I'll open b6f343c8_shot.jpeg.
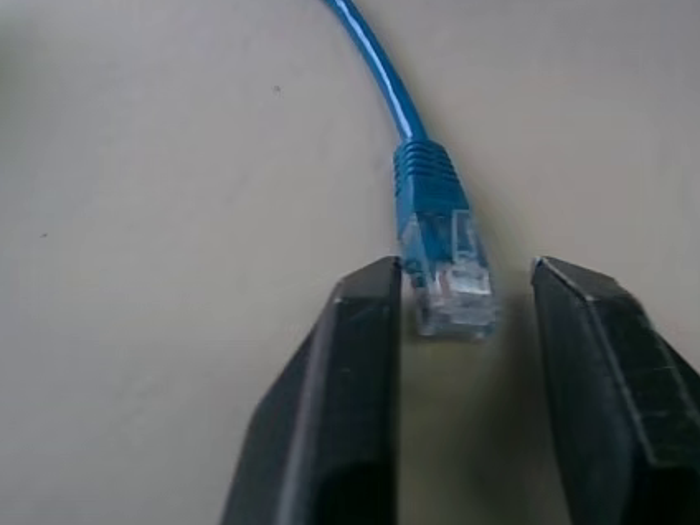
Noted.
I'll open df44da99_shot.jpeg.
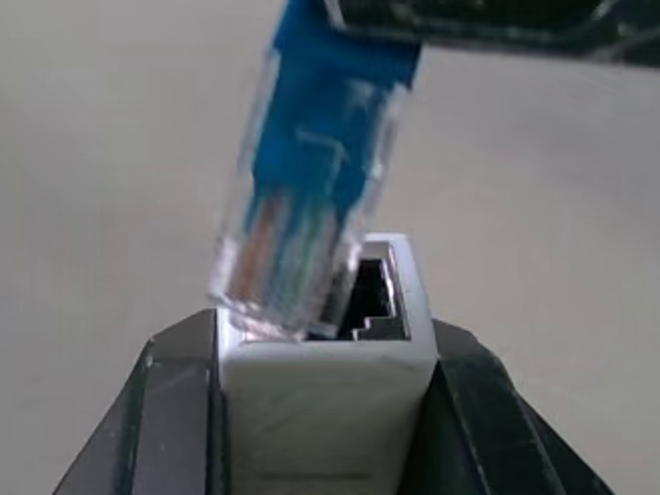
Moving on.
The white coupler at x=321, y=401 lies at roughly 7.6 centimetres from the camera.
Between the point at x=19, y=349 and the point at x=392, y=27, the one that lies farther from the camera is the point at x=19, y=349.
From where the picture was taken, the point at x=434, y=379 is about 7.8 centimetres away.
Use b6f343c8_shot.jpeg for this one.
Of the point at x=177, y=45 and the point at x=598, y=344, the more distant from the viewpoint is the point at x=177, y=45.
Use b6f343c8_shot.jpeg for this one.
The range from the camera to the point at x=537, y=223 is 11.2 centimetres.
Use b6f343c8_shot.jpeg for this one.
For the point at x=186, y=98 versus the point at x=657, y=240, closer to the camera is the point at x=657, y=240.
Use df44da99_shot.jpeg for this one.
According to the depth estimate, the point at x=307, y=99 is 6.9 centimetres from the camera.
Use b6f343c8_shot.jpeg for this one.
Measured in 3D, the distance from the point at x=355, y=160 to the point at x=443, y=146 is 1.7 centimetres.
